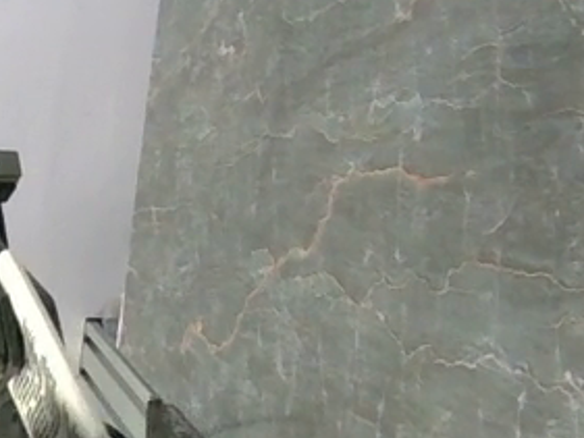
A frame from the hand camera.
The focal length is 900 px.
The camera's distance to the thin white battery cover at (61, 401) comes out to 5 inches.
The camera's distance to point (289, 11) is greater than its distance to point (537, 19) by 6 inches.
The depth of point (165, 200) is 24 inches.
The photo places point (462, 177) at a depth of 14 inches.
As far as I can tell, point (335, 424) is 16 inches from the camera.
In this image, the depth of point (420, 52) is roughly 15 inches.
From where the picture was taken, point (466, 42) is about 14 inches away.
